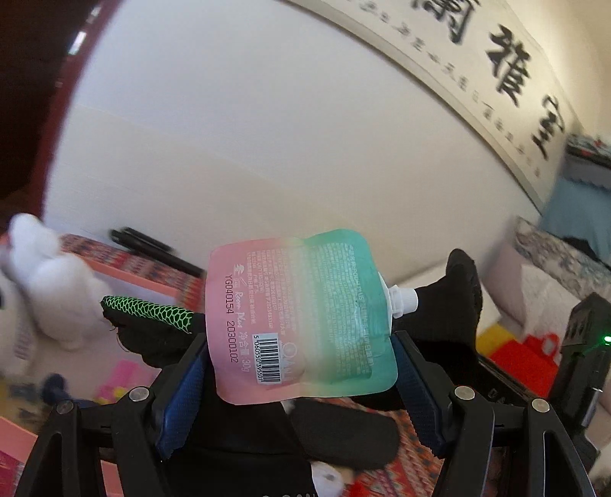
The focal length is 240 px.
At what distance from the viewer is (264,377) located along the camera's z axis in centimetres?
9.0

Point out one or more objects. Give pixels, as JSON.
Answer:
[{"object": "white wall", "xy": [267, 134]}]

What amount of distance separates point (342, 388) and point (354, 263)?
55 millimetres

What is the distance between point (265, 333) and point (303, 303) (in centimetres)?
2.0

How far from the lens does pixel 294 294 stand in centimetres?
9.8

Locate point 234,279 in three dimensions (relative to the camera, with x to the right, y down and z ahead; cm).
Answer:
(-3.0, 0.9, 10.1)

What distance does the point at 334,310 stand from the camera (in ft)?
0.314

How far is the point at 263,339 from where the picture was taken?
0.299 feet

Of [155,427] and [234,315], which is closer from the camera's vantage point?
[155,427]

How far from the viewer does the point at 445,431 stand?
0.051m

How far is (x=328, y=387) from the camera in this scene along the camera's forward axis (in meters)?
0.092

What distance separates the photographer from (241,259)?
0.349 feet

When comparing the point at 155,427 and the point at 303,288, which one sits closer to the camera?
the point at 155,427

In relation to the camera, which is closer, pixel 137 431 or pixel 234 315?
pixel 137 431

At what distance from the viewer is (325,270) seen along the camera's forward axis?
0.103 m

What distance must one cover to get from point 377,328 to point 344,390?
0.031 m

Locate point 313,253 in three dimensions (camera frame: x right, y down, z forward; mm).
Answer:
(5, -3, 107)

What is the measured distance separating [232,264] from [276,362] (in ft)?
0.154
